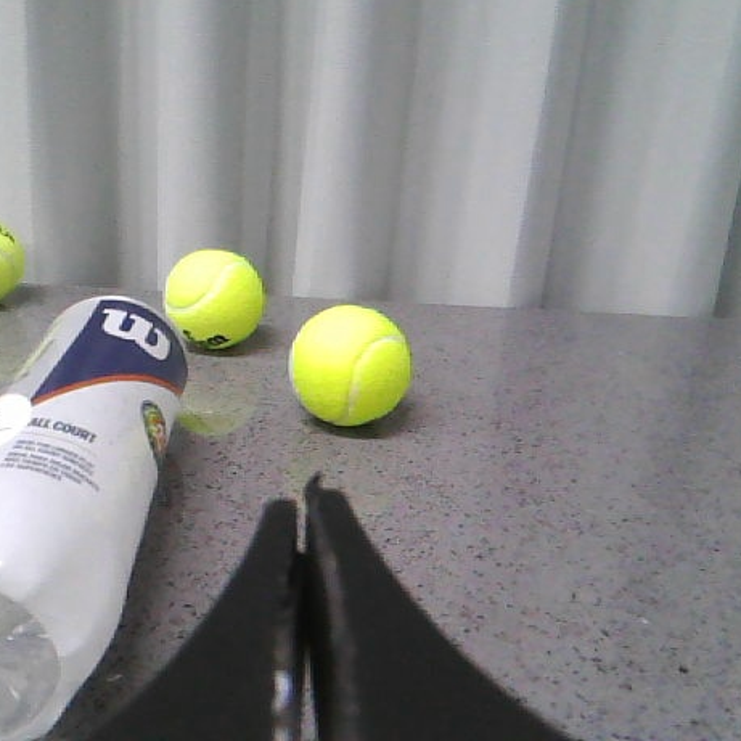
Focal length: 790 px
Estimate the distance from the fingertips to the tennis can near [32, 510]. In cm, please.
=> 14 cm
